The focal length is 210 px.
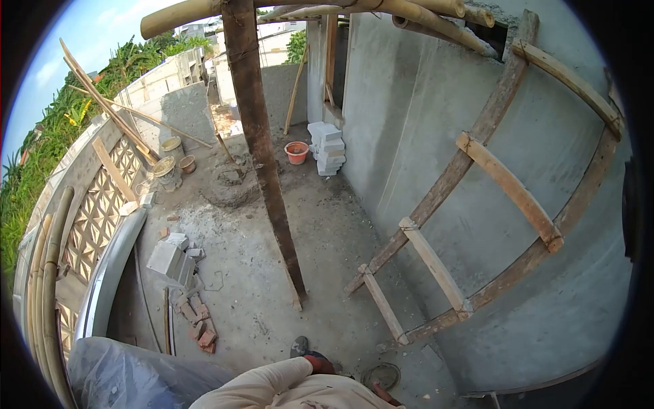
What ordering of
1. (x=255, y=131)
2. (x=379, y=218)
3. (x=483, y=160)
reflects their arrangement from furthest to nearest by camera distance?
(x=379, y=218)
(x=483, y=160)
(x=255, y=131)

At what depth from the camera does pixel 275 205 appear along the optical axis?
1.894 feet

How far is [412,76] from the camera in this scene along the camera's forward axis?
3.221ft

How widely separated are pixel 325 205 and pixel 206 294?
142.5cm

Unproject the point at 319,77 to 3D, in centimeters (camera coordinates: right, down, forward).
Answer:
(-0.6, -172.4, 233.7)

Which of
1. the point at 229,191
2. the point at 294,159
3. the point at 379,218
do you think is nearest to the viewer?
the point at 379,218

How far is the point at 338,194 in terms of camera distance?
2251 mm

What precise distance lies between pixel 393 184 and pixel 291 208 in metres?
1.034

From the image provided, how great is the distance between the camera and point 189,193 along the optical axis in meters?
2.265

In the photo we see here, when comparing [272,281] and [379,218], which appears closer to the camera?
[272,281]

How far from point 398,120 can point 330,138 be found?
0.974 m

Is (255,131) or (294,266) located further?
(294,266)

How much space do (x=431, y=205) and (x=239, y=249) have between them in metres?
1.589

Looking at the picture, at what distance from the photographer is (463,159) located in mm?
626

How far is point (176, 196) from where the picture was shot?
2.286 metres

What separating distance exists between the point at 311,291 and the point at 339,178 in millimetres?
1286

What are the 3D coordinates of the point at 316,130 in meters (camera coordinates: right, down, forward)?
(-0.042, -0.897, 2.236)

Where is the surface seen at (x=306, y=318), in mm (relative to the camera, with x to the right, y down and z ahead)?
(-103, 820, 1434)

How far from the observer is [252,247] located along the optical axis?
1817mm

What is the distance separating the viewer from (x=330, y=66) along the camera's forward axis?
202.5 centimetres

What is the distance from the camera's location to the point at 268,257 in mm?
1750

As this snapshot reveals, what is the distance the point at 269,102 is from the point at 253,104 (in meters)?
2.901

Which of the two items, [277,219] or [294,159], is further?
[294,159]
